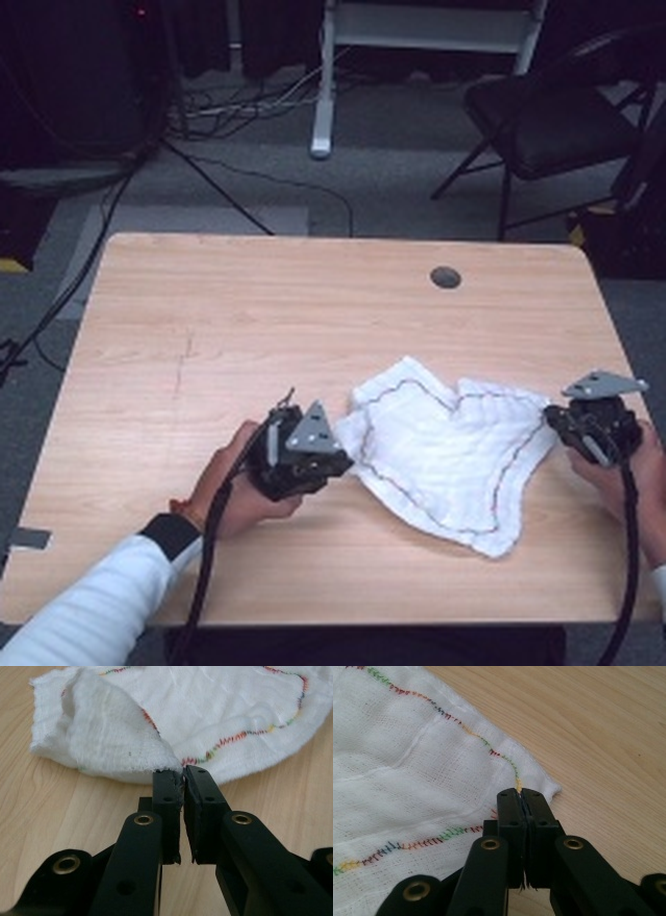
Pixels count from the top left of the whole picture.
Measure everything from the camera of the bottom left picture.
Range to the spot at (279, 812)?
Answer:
About 6.2 in.
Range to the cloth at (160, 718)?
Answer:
About 7.8 in.
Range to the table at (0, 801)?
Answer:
About 6.7 in.
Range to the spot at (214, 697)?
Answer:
About 7.9 in.
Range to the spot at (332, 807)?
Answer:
About 6.2 in.
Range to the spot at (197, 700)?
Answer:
About 8.0 in.
